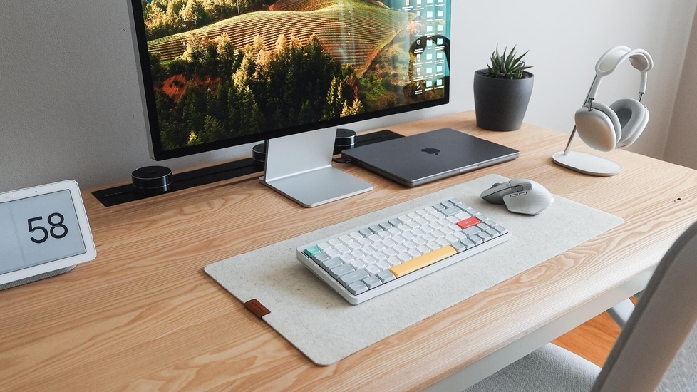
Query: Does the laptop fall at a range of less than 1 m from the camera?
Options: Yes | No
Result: No
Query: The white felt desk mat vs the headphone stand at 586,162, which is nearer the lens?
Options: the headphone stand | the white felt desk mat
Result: the white felt desk mat
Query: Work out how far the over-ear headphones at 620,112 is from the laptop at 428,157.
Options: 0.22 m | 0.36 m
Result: 0.36 m
